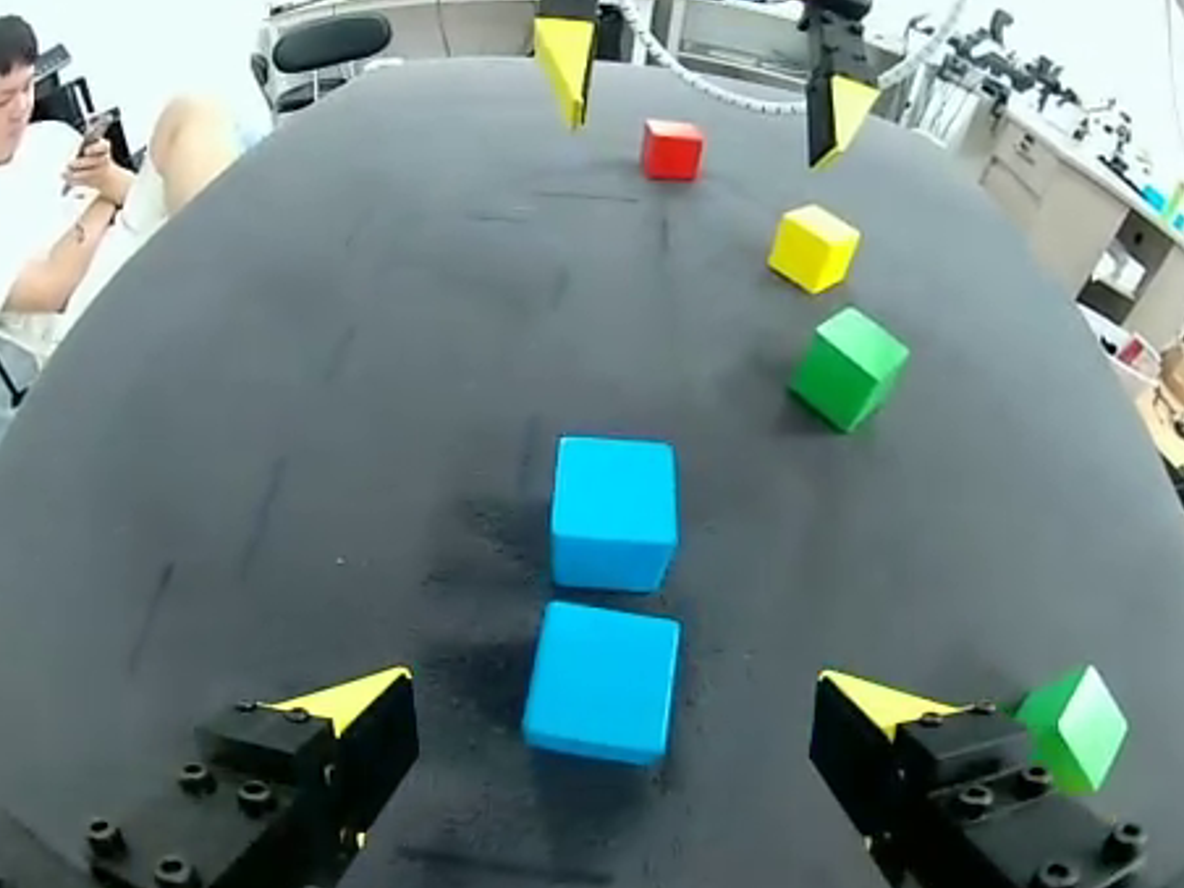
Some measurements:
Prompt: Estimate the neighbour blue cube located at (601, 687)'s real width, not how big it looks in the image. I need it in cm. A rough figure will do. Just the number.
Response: 3

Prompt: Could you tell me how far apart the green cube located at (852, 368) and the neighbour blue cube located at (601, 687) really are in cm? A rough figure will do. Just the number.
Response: 14

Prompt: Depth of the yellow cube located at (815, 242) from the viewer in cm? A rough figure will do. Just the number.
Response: 23

